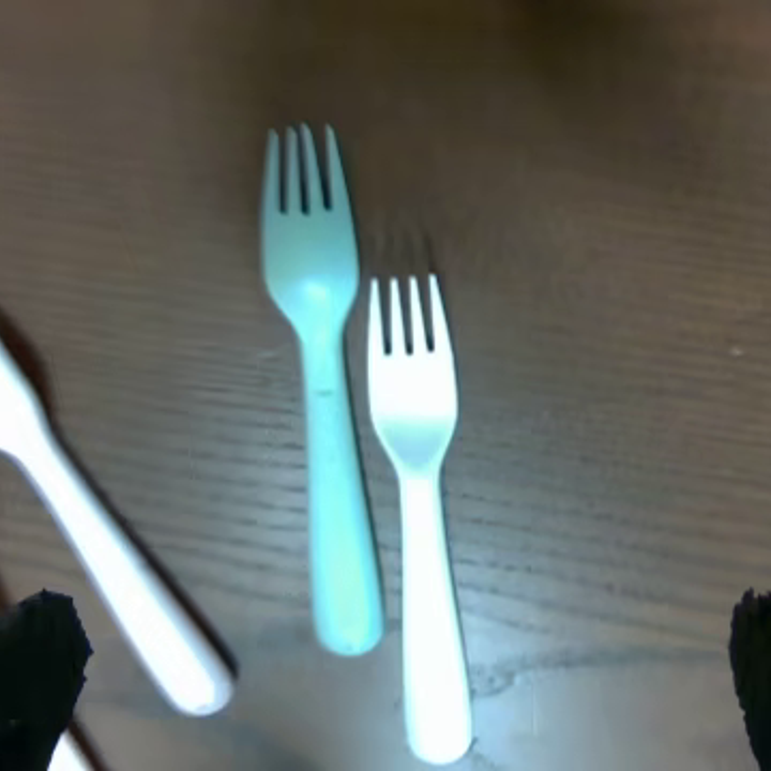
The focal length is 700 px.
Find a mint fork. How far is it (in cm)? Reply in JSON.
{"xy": [311, 268], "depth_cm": 19.2}
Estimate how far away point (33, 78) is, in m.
0.19
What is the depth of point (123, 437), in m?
0.21
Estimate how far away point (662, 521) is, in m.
0.22
